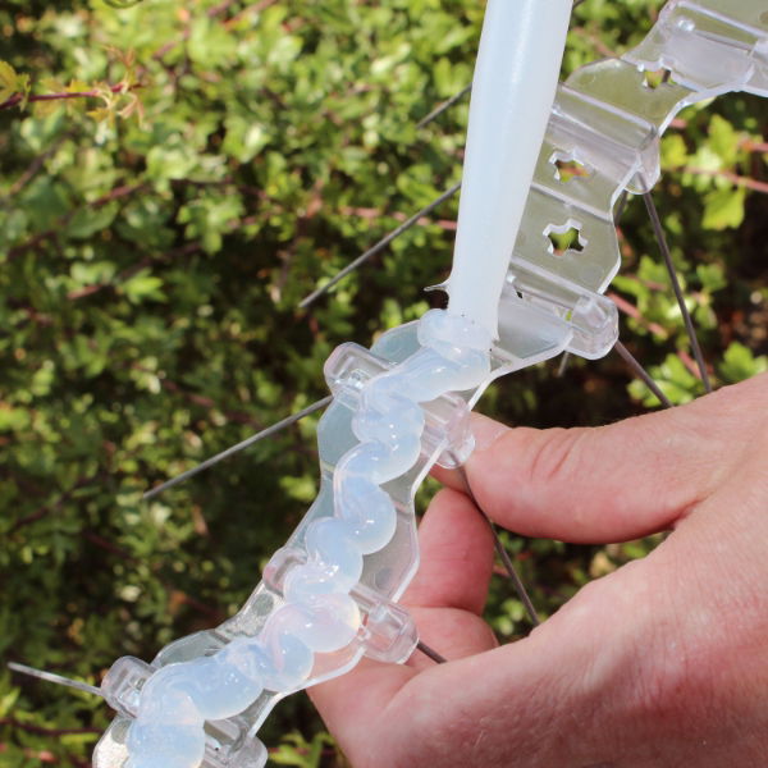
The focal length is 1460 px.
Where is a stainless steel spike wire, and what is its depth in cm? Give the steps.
Position in the image: (55, 679)
Edges: (8, 664), (103, 693)
Apparent size = √((103 - 8)² + (693 - 664)²) = 99 px
Actual size ≈ 2.3 cm
Depth = focal length × actual size / apparent size = 1460 × 2.3 / 99 = 33.9 cm
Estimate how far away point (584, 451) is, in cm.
38.0
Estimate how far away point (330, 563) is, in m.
0.35
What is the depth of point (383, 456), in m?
0.35
